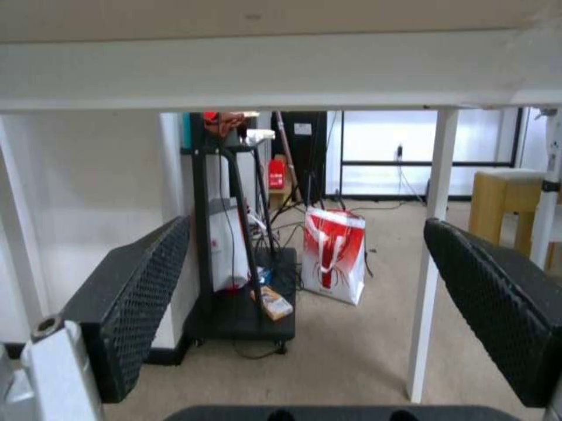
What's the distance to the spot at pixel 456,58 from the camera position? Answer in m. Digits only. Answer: 0.24
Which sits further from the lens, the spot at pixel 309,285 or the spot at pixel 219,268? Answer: spot at pixel 309,285
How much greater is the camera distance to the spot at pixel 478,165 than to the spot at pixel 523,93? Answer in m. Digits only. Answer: 2.33
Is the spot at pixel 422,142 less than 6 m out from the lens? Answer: Yes
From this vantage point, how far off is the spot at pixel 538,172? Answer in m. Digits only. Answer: 1.62
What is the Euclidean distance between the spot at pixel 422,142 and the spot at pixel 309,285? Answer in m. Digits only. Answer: 2.06
